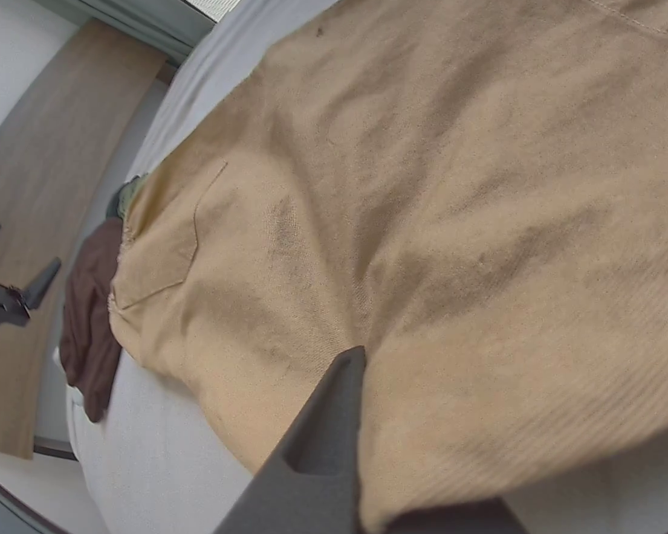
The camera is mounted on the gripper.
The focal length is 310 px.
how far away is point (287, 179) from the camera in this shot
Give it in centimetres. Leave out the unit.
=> 17.7
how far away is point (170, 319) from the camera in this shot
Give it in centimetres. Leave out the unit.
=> 23.0
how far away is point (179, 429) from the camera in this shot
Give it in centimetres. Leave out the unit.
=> 21.6
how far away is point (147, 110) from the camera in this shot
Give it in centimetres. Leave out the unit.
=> 103.5
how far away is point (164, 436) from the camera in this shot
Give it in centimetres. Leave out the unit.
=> 23.3
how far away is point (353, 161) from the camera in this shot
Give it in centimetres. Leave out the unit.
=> 14.1
